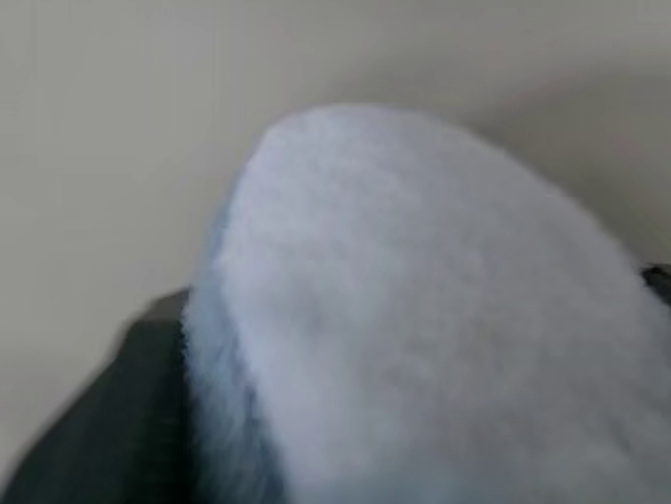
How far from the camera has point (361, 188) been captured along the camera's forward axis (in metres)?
0.078

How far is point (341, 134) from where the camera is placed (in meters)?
0.086

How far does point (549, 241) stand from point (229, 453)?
3.8cm

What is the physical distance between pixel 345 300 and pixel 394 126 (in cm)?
2.6

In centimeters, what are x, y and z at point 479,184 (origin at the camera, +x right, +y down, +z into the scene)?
(1.5, -0.7, 8.1)

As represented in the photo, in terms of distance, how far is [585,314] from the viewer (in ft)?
0.244

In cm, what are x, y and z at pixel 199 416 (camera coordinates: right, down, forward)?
(-1.2, 1.5, 7.1)

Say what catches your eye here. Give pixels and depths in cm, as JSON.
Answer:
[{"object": "blue plush fish", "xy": [445, 388], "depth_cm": 6.5}]

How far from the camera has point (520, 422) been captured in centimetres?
6.6

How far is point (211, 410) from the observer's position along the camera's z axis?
0.070 metres

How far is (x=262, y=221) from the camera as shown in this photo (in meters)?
0.077

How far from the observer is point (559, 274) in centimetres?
7.6

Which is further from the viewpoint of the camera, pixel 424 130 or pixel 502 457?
pixel 424 130

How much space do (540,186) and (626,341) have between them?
0.021 metres

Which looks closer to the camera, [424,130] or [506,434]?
[506,434]

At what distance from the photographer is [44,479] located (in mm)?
63
